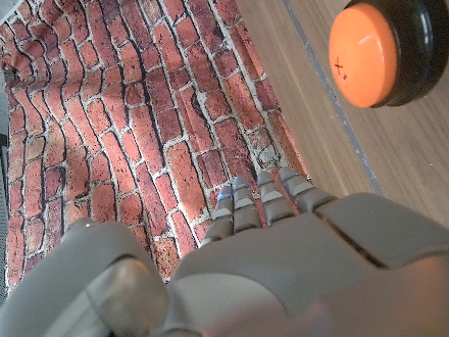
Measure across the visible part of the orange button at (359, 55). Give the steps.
Actual span ≈ 5.0 cm
Endpoints: (330, 55), (396, 55)
Span in pixels = 396 - 330 = 66 px
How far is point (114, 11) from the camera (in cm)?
80.8
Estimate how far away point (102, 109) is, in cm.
68.1
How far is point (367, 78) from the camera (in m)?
0.16
